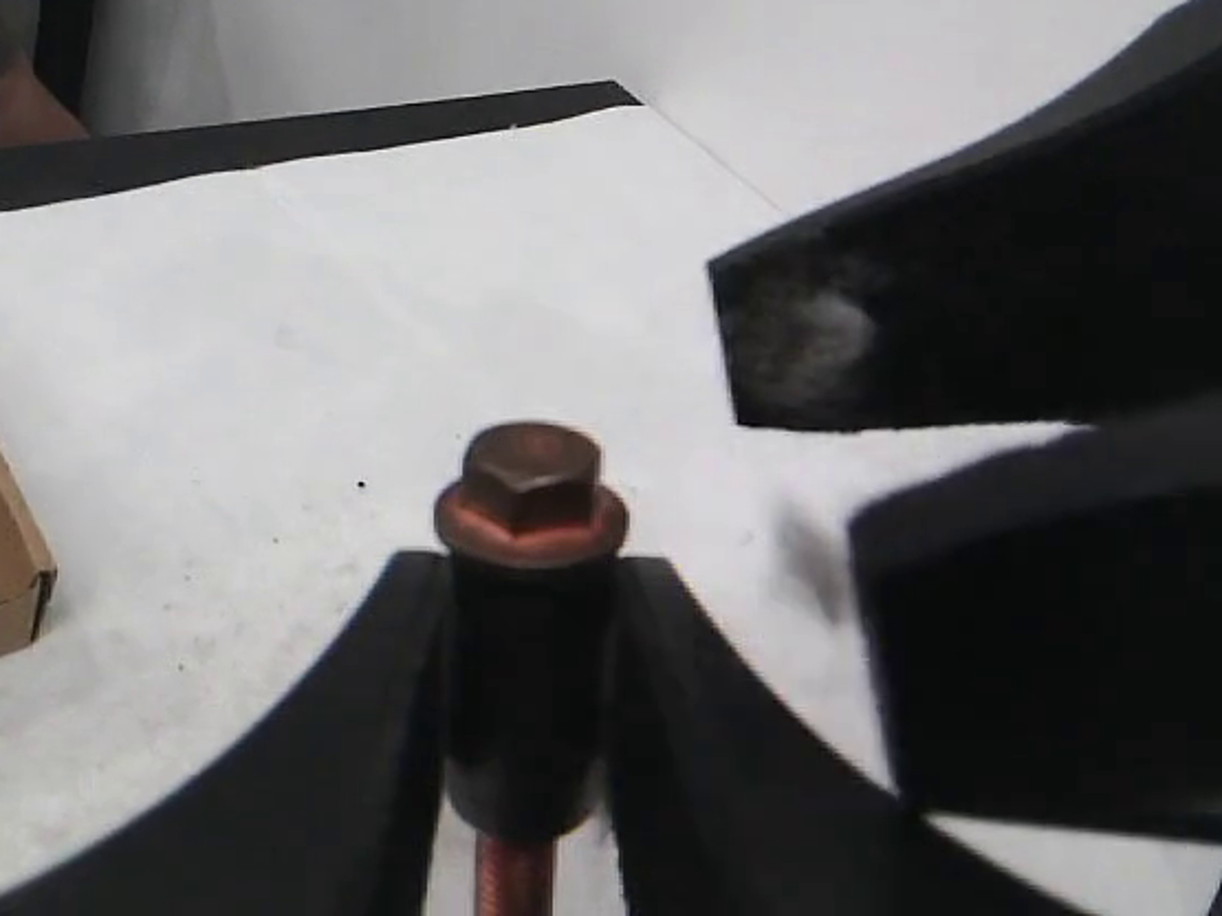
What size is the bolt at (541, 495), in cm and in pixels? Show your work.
Physical span ≈ 1.8 cm
Opposite edges: (443, 495), (613, 495)
Span in the image = 613 − 443 = 170 px
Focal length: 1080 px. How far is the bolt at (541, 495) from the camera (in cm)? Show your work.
Depth = focal length × physical span ÷ span in the image = 1080 × 1.8 ÷ 170 = 11.4 cm
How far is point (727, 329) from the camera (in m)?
0.13
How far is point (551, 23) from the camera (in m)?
0.97
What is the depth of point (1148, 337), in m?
0.12
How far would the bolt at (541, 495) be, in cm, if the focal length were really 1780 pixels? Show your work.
Depth = focal length × physical span ÷ span in the image = 1780 × 1.8 ÷ 170 = 18.8 cm
